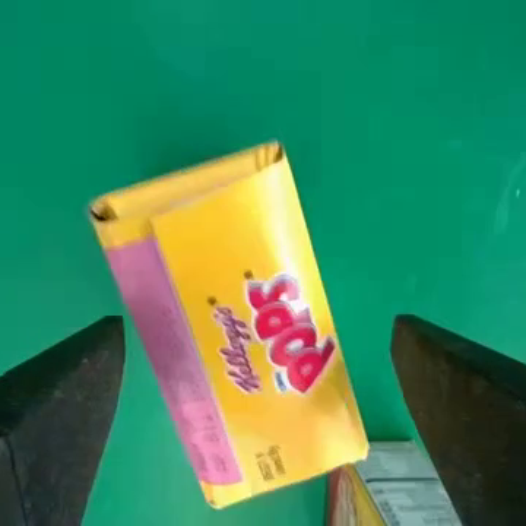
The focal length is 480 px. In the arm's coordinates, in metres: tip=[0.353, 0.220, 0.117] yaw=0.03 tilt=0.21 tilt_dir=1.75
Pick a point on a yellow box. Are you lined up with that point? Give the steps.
Yellow box: at (203, 235)
Where the gripper would land: (274, 341)
Error right in the picture ≈ -0.015 m
Error up in the picture ≈ 0.024 m
Picture right, in the arm's axes = (cos(yaw), sin(yaw)) = (cos(0.03), sin(0.03)) = (1.000, 0.030)
Picture up, in the arm's axes = (-sin(yaw), cos(yaw)) = (-0.030, 1.000)
Move = error right * picture right + error up * picture up = -0.015 * (1.000, 0.030) + 0.024 * (-0.030, 1.000) = (-0.016, 0.024) m
New position = tip + move = (0.353, 0.220) + (-0.016, 0.024) = (0.337, 0.244) m
Length of the move = sqrt((-0.016)^2 + 0.024^2) = 0.029 m
Lined up (within 0.02 m)? 0.029 >= 0.02, so no
